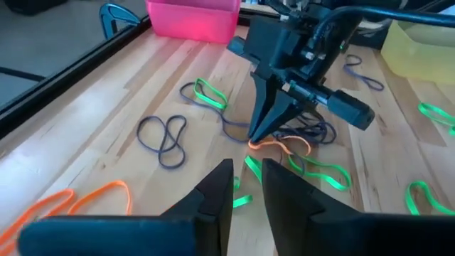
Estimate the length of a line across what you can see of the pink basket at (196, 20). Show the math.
Actual span ≈ 16.9 cm
Edge pixels: (151, 21), (236, 21)
Span in pixels = 236 − 151 = 85 px
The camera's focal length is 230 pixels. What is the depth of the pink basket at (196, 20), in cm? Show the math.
Distance = focal length × actual span / span in pixels = 230 × 16.9 / 85 = 45.7 cm
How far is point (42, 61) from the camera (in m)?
1.95
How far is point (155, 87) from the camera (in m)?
0.35
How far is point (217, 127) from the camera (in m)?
0.30
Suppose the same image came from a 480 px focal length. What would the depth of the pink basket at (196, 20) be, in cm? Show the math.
Distance = focal length × actual span / span in pixels = 480 × 16.9 / 85 = 95.4 cm
